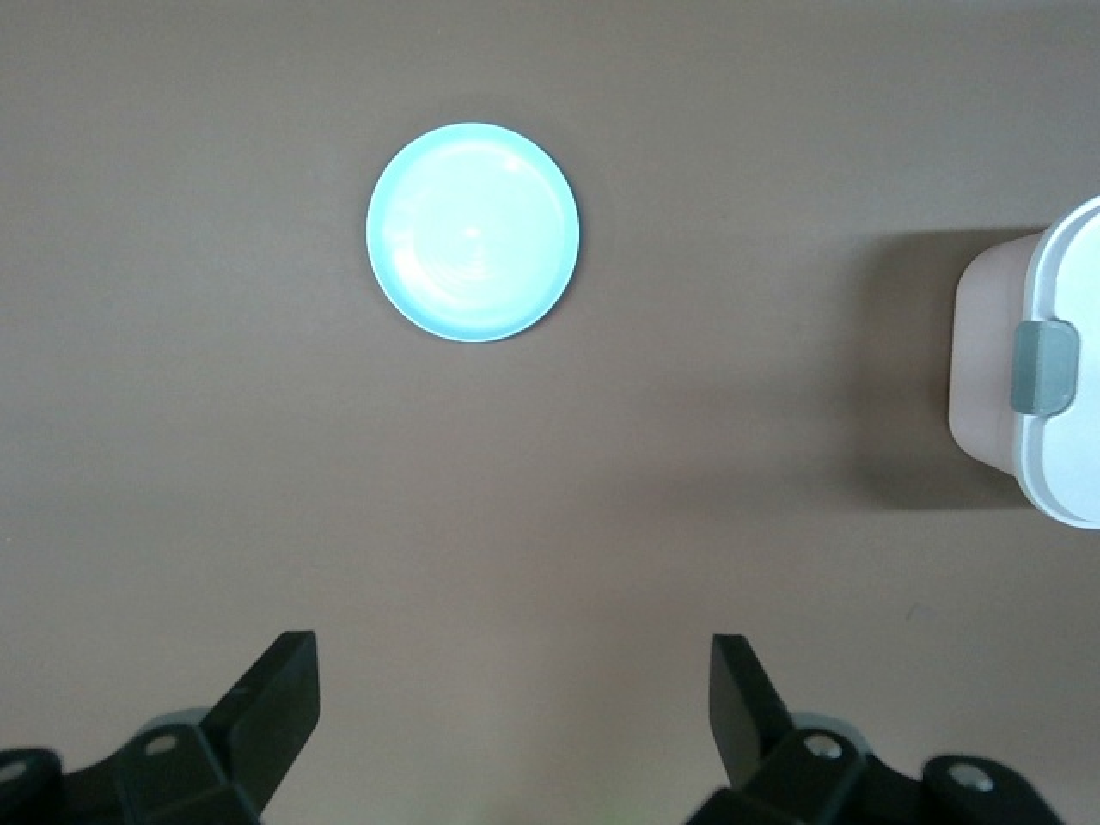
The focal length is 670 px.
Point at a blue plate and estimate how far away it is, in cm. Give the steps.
Pixel: (471, 215)
Endpoints: (472, 124), (472, 341)
Size in the image = 341 − 124 = 217 px
Real size ≈ 18.5 cm
Depth = focal length × real size / size in the image = 670 × 18.5 / 217 = 57.1 cm
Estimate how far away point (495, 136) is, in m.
0.570
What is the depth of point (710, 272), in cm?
59.8
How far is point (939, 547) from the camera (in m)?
0.634
